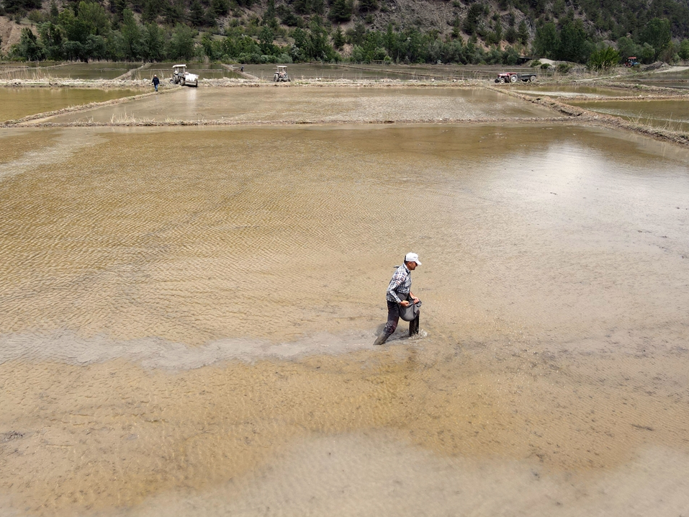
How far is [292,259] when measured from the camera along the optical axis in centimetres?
961

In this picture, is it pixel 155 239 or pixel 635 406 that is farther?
pixel 155 239

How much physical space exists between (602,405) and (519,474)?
66.7 inches

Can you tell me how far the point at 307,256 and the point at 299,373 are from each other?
3569 millimetres

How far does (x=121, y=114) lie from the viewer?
1088 inches

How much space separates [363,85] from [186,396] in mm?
49906

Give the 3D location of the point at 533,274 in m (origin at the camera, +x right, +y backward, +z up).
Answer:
(3.31, -9.38, -0.28)

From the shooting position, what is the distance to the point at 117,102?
32.6 m

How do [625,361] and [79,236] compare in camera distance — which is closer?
[625,361]

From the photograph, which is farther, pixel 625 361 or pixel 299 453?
pixel 625 361

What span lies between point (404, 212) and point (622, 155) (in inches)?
477

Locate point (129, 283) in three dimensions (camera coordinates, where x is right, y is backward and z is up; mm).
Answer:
(-3586, -8582, -414)

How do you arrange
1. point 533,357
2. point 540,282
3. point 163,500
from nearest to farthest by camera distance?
point 163,500, point 533,357, point 540,282

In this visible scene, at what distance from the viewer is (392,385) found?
6.35 m

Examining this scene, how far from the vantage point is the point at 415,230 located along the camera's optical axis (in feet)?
36.8

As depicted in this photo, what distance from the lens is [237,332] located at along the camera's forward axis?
7313 mm

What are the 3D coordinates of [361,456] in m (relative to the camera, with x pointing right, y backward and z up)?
(0.16, -5.30, -2.01)

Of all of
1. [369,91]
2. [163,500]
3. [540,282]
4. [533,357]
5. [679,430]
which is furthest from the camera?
[369,91]

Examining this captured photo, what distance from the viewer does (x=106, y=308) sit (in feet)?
25.5

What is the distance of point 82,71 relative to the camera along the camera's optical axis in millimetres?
58160

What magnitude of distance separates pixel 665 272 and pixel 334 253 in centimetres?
598

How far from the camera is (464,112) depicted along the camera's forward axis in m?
31.5

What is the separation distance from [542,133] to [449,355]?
20.8 m
